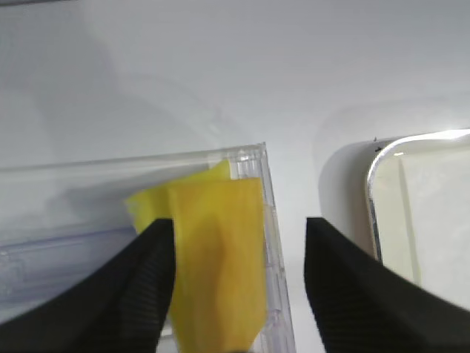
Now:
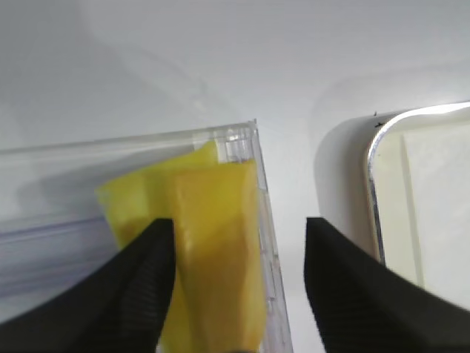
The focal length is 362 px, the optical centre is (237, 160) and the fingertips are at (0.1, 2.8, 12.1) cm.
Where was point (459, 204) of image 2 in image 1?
[455, 225]
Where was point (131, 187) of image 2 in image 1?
[154, 200]
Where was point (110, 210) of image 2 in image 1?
[137, 221]
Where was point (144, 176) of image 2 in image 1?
[166, 189]
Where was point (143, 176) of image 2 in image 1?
[164, 190]
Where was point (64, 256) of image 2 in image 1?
[87, 264]
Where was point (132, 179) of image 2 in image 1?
[154, 192]
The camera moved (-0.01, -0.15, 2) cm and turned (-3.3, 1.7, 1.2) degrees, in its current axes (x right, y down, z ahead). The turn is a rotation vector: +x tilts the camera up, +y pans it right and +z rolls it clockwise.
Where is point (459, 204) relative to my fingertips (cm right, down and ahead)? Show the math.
Match in image 1: (455, 225)
Lens distortion: small
With the camera's turn undone = (455, 225) rotated by (3.3, -1.7, -1.2) degrees = (440, 198)
Parallax in x = 440 - 459 = -19 px
Pixels from centre = 440 - 237 = 203 px
Depth = (focal length * move right - pixels from centre * move ahead) / parallax = (362 * (-0.01) - 203 * 2) / (-19) = (-3.62 - 406) / (-19) = -409.62 / (-19) = 21.6 cm
Right of the camera = (x - centre x) * depth / focal length = (459 - 237) * 21.6 / 362 = 13.2 cm
Down from the camera = (y - centre y) * depth / focal length = (204 - 160) * 21.6 / 362 = 2.6 cm
Offset = (right, down, depth) - fingertips = (13.2, 2.6, 21.6) - (0.1, 2.8, 12.1) = (13.1, -0.2, 9.5) cm
Between the fingers? no
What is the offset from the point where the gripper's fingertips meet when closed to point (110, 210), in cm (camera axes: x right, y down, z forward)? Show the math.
Match in image 1: (137, 221)
Lens distortion: small
With the camera's turn undone = (137, 221) rotated by (3.3, -1.7, -1.2) degrees = (127, 202)
Parallax in x = 127 - 110 = 17 px
Pixels from centre = 127 - 237 = -110 px
Depth = (focal length * move right - pixels from centre * move ahead) / parallax = (362 * (-0.01) - (-110) * 2) / 17 = (-3.62 - (-220)) / 17 = 216.38 / 17 = 12.7 cm
Right of the camera = (x - centre x) * depth / focal length = (110 - 237) * 12.7 / 362 = -4.5 cm
Down from the camera = (y - centre y) * depth / focal length = (210 - 160) * 12.7 / 362 = 1.8 cm
Offset = (right, down, depth) - fingertips = (-4.5, 1.8, 12.7) - (0.1, 2.8, 12.1) = (-4.6, -1.0, 0.6) cm
Between the fingers? maybe
